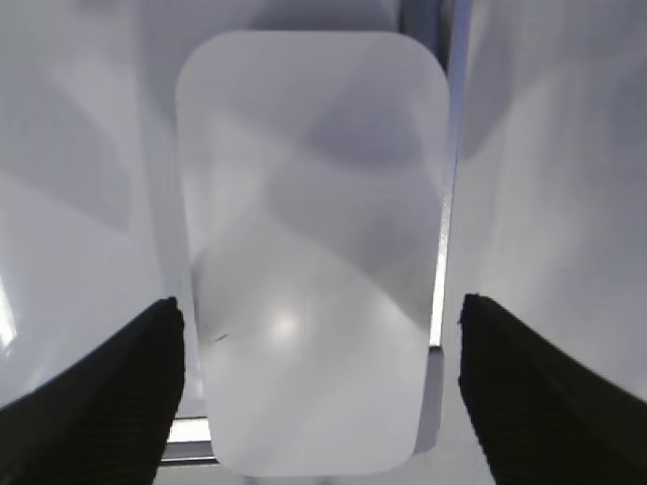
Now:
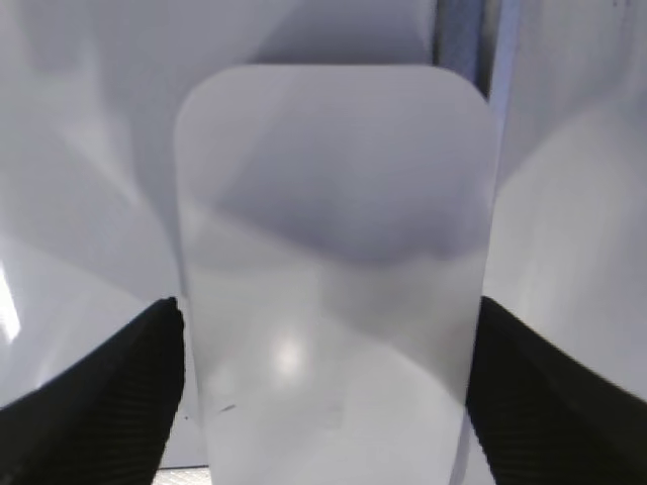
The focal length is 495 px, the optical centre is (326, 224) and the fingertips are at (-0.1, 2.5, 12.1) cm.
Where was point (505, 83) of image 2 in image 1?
[463, 53]
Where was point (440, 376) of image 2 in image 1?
[407, 307]
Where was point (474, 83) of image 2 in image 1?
[433, 51]
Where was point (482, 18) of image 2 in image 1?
[440, 1]
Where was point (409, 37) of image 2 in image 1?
[379, 12]
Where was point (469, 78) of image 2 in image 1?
[431, 49]
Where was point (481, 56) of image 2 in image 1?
[441, 30]
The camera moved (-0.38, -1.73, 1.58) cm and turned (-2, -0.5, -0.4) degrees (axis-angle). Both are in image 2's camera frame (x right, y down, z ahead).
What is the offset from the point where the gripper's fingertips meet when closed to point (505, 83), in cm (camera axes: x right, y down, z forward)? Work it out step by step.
Same point in image 1: (463, 53)
Lens distortion: small
Corrected for the turn = (463, 53) rotated by (2, 0.5, 0.4) degrees = (471, 34)
Shift in y = 34 − 83 = -49 px
Pixels from centre = 34 − 224 = -190 px
Depth = (focal length × move down − pixels from centre × move ahead) / shift = (495 × (-1.73) − (-190) × 1.58) / (-49) = (-856.35 − (-300.2)) / (-49) = -556.15 / (-49) = 11.3 cm
Right of the camera = (x − centre x) × depth / focal length = (505 − 326) × 11.3 / 495 = 4.1 cm
Down from the camera = (y − centre y) × depth / focal length = (83 − 224) × 11.3 / 495 = -3.2 cm
Offset = (right, down, depth) − fingertips = (4.1, -3.2, 11.3) − (-0.1, 2.5, 12.1) = (4.2, -5.7, -0.8) cm
Would the fingertips close on that exact spot? no
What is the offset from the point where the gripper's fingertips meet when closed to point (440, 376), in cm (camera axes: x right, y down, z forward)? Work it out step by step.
Same point in image 1: (407, 307)
Lens distortion: small
Corrected for the turn = (407, 307) rotated by (2, 0.5, 0.4) degrees = (410, 290)
Shift in y = 290 − 376 = -86 px
Pixels from centre = 290 − 224 = 66 px
Depth = (focal length × move down − pixels from centre × move ahead) / shift = (495 × (-1.73) − 66 × 1.58) / (-86) = (-856.35 − 104.28) / (-86) = -960.63 / (-86) = 11.2 cm
Right of the camera = (x − centre x) × depth / focal length = (440 − 326) × 11.2 / 495 = 2.6 cm
Down from the camera = (y − centre y) × depth / focal length = (376 − 224) × 11.2 / 495 = 3.4 cm
Offset = (right, down, depth) − fingertips = (2.6, 3.4, 11.2) − (-0.1, 2.5, 12.1) = (2.7, 0.9, -0.9) cm
Would the fingertips close on that exact spot? maybe
